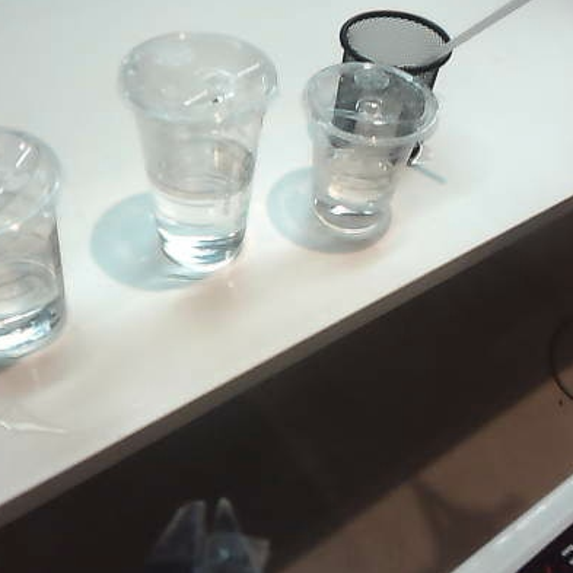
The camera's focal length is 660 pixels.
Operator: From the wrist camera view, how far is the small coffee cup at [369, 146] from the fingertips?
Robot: 0.368 m
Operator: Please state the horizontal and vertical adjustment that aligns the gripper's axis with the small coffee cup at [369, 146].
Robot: 0.069 m to the right, 0.063 m down
